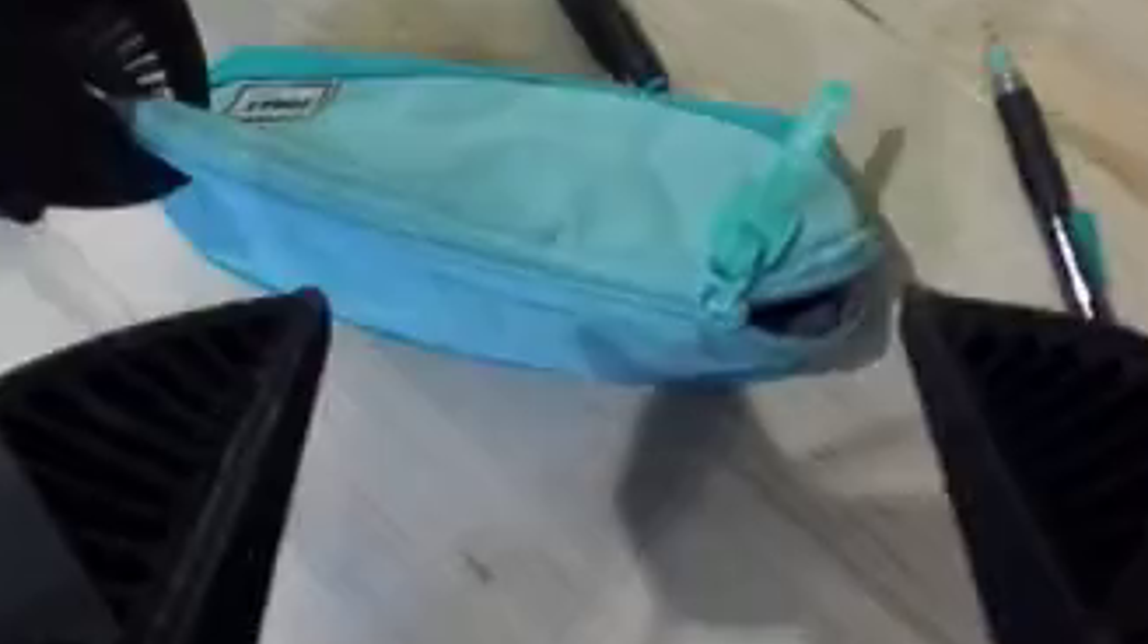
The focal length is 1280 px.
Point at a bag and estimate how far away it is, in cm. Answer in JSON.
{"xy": [572, 225], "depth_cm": 31.6}
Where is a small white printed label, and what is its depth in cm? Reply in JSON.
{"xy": [299, 103], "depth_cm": 38.4}
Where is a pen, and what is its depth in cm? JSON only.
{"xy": [610, 33], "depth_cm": 40.1}
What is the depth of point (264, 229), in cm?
34.9
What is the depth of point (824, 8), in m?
0.392
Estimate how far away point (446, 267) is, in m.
0.323
